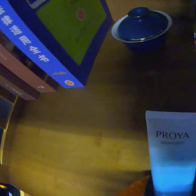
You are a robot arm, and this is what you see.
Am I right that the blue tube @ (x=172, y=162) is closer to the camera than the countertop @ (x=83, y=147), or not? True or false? True
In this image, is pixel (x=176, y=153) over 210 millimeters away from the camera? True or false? False
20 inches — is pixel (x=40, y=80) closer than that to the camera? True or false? True
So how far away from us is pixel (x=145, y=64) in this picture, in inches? 9 inches
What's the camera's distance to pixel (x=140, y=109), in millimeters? 189 millimeters
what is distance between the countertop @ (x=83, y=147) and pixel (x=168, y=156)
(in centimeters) 12 centimeters
